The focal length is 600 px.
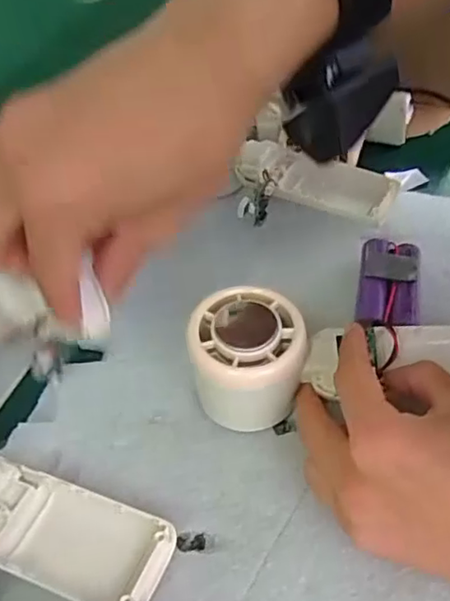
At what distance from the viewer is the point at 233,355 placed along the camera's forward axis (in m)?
0.277

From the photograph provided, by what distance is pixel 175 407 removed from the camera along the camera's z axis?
32.8cm

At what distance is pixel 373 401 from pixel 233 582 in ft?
0.333

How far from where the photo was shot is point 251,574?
0.259 meters

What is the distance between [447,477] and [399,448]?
0.021 meters

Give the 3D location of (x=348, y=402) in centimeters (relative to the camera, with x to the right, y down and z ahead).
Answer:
(5.2, 4.3, 24.4)

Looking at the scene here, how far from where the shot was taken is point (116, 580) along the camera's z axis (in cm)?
26.4

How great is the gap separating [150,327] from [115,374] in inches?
1.42

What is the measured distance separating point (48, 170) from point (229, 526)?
17.1cm

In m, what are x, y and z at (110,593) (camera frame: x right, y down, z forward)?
(-0.048, 0.127, 0.261)

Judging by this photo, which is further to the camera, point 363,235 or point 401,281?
point 363,235

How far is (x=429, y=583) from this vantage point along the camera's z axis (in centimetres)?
24.0

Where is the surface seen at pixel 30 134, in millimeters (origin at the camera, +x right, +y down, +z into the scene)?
(-61, -53, 212)

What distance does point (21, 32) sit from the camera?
33.96 inches

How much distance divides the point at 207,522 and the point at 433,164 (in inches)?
12.27

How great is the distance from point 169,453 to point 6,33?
2.393ft

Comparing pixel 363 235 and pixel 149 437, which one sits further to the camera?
pixel 363 235

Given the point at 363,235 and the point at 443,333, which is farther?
the point at 363,235

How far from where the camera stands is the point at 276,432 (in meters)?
0.311

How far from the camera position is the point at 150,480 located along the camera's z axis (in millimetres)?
300

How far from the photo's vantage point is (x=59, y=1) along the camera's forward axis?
86.5 cm
